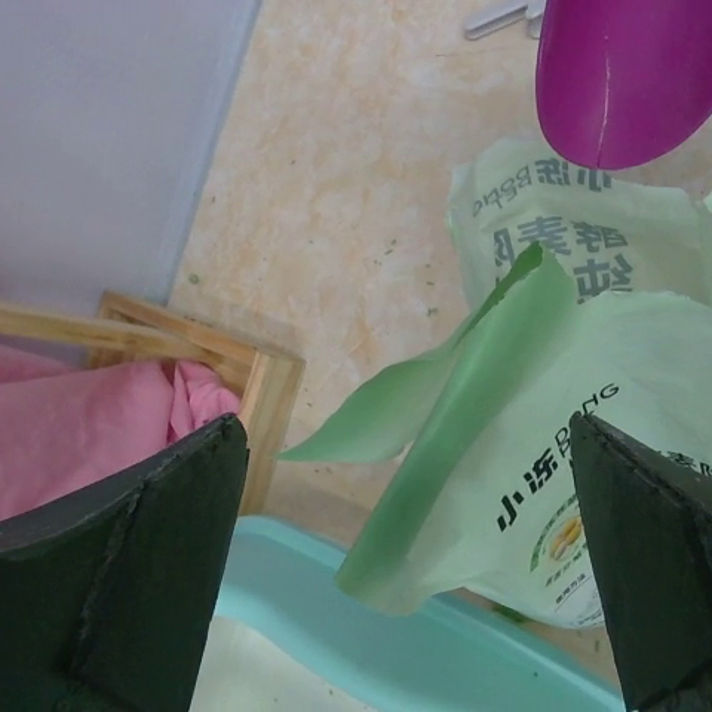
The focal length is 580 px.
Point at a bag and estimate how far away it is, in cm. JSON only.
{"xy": [650, 319], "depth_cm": 18.3}
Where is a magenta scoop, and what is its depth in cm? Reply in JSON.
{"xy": [632, 73], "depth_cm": 16.6}
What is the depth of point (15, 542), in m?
0.072
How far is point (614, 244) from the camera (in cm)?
25.6
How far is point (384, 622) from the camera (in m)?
0.351
